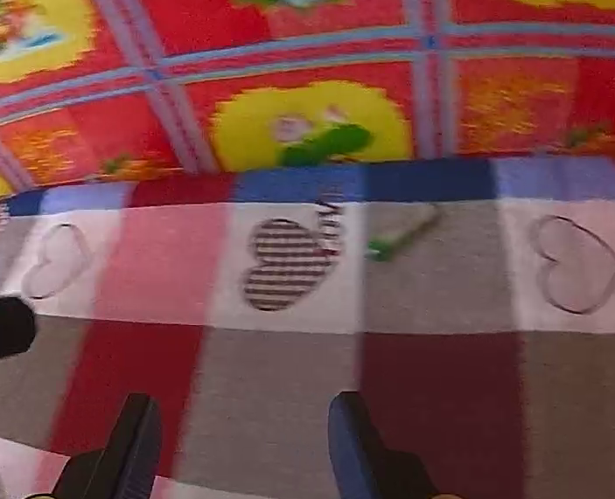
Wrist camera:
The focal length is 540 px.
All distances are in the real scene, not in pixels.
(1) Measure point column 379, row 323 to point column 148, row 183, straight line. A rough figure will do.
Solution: 18 cm
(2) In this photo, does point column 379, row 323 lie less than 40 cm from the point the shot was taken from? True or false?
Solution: true
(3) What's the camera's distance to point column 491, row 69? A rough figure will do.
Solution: 25 cm
